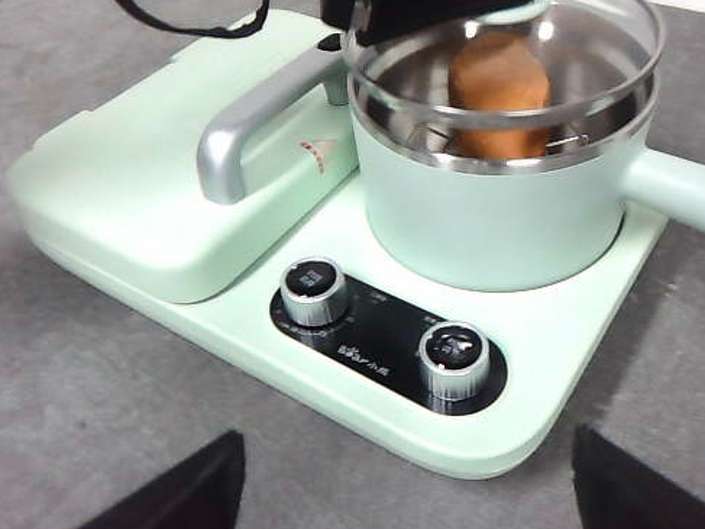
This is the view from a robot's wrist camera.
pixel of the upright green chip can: not visible
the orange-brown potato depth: 33.4 cm
